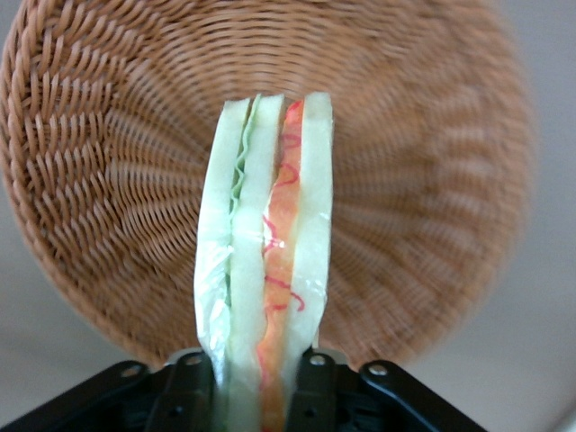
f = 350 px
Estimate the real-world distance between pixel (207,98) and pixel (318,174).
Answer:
~12.1 centimeters
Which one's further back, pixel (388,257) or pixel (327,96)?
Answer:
pixel (388,257)
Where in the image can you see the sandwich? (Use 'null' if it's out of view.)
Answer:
(265,262)
